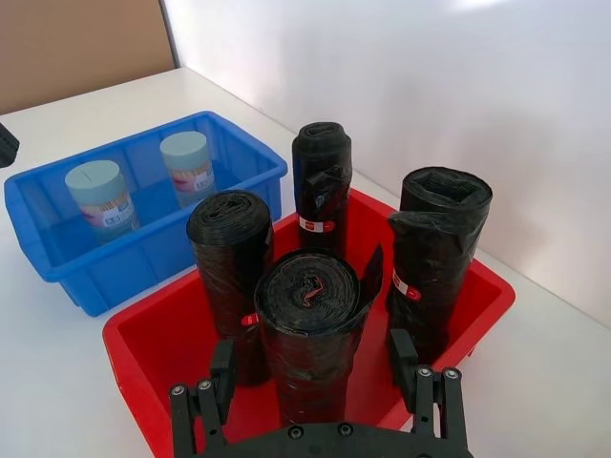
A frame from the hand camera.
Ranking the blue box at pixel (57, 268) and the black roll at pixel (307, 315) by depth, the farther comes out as the blue box.
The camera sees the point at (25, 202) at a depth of thirty-six centimetres.
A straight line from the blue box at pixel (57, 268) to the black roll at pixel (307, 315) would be twenty-four centimetres long.
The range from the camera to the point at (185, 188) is forty-one centimetres.
